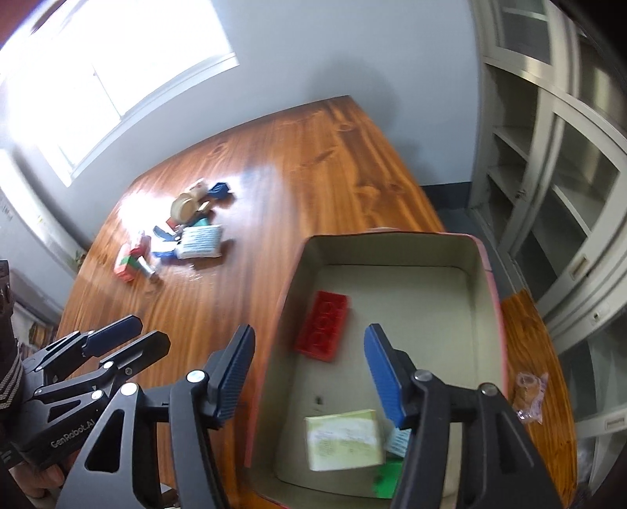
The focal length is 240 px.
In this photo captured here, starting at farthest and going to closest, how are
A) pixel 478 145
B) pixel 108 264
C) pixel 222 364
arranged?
pixel 478 145, pixel 108 264, pixel 222 364

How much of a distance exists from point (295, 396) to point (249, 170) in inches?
17.81

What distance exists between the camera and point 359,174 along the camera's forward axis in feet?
1.23

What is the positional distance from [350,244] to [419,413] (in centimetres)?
19.2

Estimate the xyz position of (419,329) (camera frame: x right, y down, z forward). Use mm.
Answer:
(107, 60, 212)

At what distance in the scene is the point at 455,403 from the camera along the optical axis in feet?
0.20

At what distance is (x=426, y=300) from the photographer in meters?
0.23

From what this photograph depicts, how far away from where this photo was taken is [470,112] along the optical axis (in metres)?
0.72

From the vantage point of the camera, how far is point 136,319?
16.2 cm

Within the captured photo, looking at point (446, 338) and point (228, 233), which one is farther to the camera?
point (228, 233)

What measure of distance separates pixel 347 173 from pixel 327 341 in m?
0.29

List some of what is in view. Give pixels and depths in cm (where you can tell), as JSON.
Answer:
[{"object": "red brick", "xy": [323, 331], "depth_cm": 21.6}, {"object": "yellow-green box", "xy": [343, 439], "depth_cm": 13.7}, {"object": "white-and-blue carton", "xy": [398, 441], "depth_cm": 13.8}, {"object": "wooden bench", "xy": [529, 321]}, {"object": "pink tin", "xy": [486, 274], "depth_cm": 16.7}]

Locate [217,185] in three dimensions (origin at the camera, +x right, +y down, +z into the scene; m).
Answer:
(-0.184, -0.166, 0.445)

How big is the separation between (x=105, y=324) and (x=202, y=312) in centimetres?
27.8

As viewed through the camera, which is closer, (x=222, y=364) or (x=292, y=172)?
(x=222, y=364)

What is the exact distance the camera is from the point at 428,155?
3.065ft

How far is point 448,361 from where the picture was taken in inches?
7.29

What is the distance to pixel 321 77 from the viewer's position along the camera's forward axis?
66.6 cm
